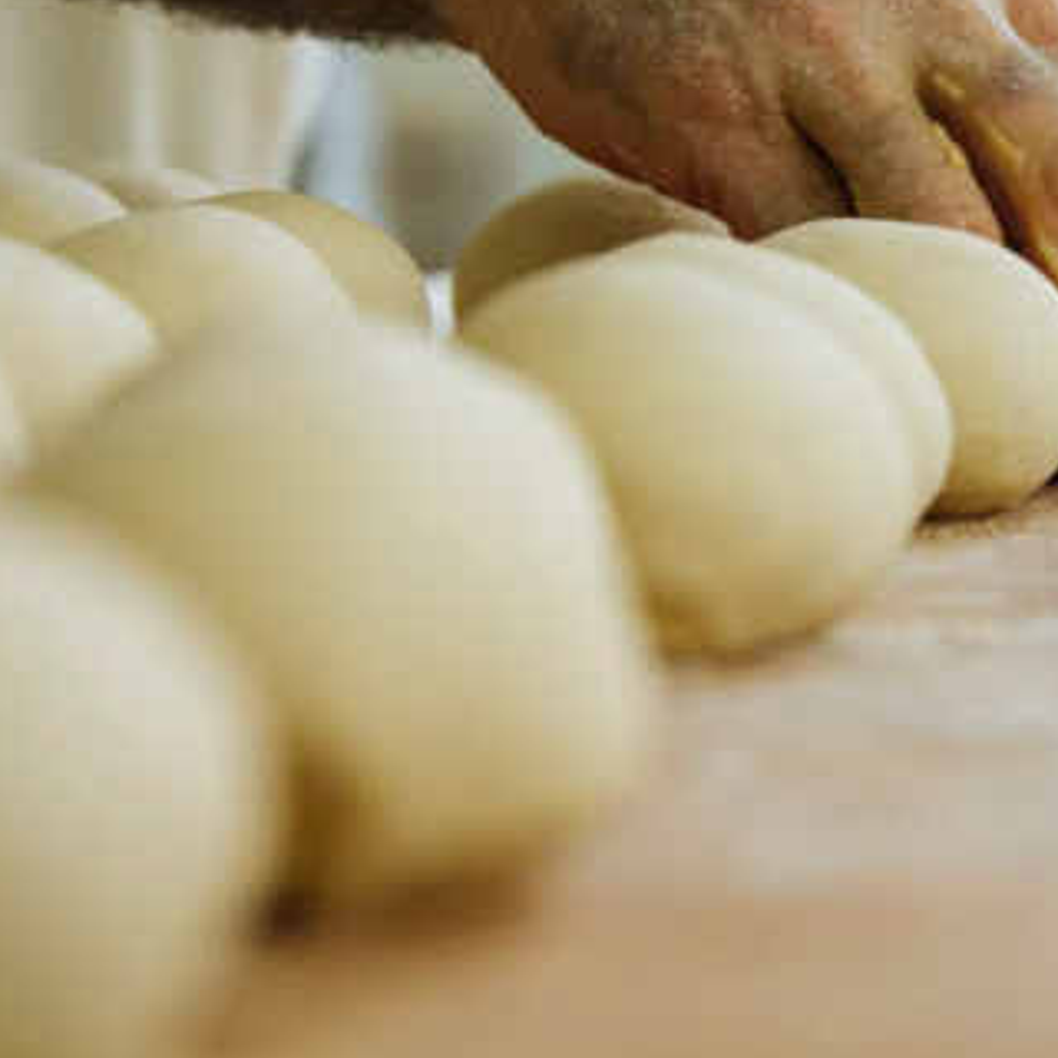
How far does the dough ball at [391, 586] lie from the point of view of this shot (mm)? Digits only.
465
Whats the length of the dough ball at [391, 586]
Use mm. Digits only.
85
